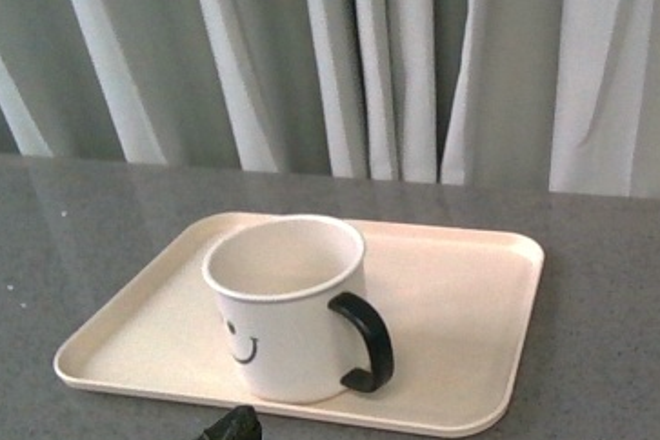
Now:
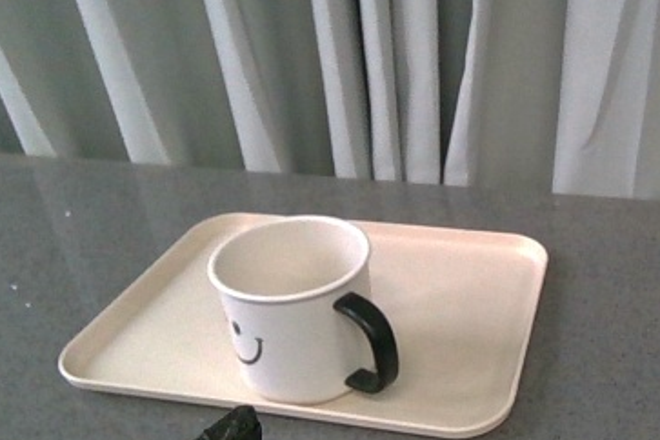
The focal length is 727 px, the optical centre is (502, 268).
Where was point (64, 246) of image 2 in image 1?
[61, 247]
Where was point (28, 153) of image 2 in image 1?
[24, 154]
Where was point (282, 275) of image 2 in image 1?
[278, 274]
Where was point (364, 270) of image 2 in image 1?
[359, 268]
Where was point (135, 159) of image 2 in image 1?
[131, 159]
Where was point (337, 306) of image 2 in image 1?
[332, 305]
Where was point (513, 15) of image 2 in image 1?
[509, 14]
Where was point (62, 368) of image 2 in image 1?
[57, 368]
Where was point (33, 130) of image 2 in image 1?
[30, 131]
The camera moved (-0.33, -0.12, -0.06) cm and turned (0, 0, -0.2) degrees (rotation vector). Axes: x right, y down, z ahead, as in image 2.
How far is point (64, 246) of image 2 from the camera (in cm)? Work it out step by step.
In image 1: (61, 247)
Lens distortion: small
With the camera's turn undone = (61, 247) rotated by (0, 0, 0.2) degrees = (61, 245)
Disparity in x = 61 - 64 = -3 px, too small to triangulate
Depth by eye: about 62.1 cm
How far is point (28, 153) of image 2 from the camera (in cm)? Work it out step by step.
In image 1: (24, 154)
Lens distortion: small
With the camera's turn undone = (24, 154) rotated by (0, 0, 0.2) degrees = (24, 152)
Disparity in x = 24 - 28 = -4 px, too small to triangulate
Depth by eye: about 80.0 cm
